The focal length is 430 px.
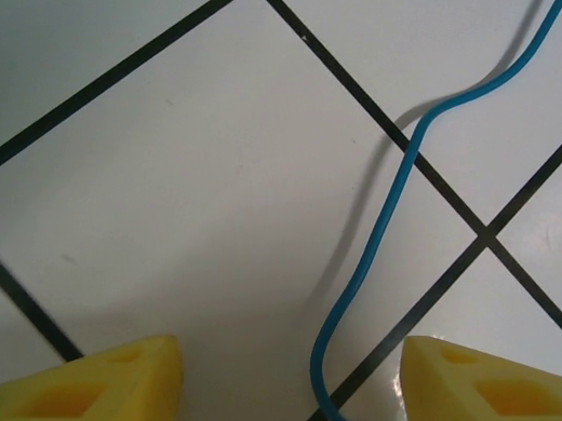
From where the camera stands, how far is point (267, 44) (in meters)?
0.12

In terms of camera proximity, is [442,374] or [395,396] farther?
[395,396]

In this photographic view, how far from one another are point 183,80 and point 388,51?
60 millimetres

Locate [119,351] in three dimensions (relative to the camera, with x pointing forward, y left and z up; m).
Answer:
(0.083, 0.031, -0.027)

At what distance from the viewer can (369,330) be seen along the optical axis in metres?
0.11

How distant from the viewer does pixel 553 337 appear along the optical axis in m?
0.12

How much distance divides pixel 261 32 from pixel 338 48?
2.3cm

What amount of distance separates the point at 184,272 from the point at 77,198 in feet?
0.10

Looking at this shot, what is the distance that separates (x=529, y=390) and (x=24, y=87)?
0.13 meters

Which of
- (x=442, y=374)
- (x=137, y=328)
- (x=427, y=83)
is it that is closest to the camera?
(x=442, y=374)

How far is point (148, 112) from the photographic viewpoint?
4.33 inches

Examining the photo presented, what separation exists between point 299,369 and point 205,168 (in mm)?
56

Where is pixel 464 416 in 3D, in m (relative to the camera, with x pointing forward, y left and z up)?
(0.062, -0.026, -0.030)

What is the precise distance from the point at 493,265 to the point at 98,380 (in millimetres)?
104

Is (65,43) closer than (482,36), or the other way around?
(65,43)

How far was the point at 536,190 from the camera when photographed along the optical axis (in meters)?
0.13

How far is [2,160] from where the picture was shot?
10.3cm

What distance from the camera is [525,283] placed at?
0.12m

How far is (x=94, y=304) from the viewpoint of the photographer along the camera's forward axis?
0.334 ft

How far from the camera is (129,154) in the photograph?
0.354 ft

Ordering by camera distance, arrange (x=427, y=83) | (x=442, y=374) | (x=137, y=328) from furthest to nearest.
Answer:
(x=427, y=83) → (x=137, y=328) → (x=442, y=374)

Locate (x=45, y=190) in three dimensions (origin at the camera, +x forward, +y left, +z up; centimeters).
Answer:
(10.3, 5.7, 0.5)

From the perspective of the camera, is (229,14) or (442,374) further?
(229,14)
